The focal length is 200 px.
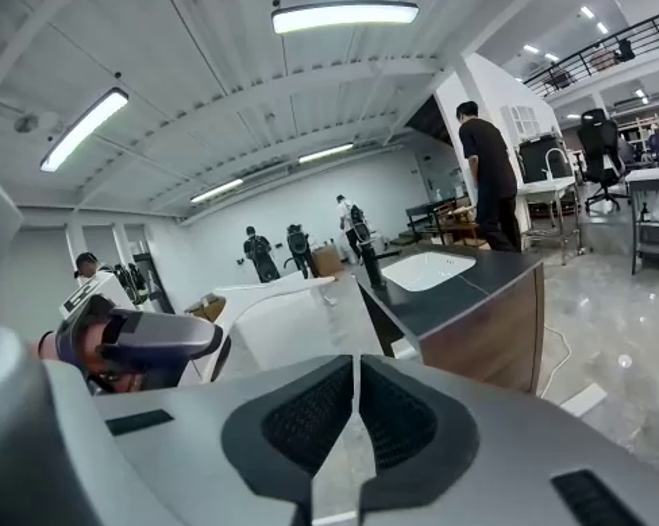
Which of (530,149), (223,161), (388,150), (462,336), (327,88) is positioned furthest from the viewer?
(388,150)

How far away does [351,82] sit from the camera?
2.33 metres

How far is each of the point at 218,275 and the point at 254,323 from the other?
4.11 meters

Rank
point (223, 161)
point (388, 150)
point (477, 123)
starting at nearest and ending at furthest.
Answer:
point (477, 123) → point (223, 161) → point (388, 150)

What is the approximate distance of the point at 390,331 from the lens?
119.4 centimetres

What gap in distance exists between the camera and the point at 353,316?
2.32 metres

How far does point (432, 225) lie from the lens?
3.64m

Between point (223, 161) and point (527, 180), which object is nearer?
point (527, 180)

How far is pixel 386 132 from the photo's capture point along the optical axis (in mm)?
4280

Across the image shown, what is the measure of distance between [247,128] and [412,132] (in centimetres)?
409.6

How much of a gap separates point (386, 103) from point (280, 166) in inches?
104.34

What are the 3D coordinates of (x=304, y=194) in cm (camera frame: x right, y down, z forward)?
(-63.8, -167.8, 492.7)

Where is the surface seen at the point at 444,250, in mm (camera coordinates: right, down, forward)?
(550, -61, 881)

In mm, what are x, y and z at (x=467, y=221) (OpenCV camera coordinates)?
(2192, -660, 2775)

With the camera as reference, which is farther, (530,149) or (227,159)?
(227,159)

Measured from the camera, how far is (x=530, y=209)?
72.55 inches

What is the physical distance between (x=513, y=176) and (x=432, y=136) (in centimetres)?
351.0

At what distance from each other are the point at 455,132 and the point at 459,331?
11.622 feet

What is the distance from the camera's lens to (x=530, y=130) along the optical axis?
2195mm

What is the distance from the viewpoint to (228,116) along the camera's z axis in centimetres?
231.6

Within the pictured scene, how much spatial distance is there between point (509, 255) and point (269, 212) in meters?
5.08

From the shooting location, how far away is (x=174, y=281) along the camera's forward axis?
4.34 metres

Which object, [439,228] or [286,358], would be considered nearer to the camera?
[286,358]
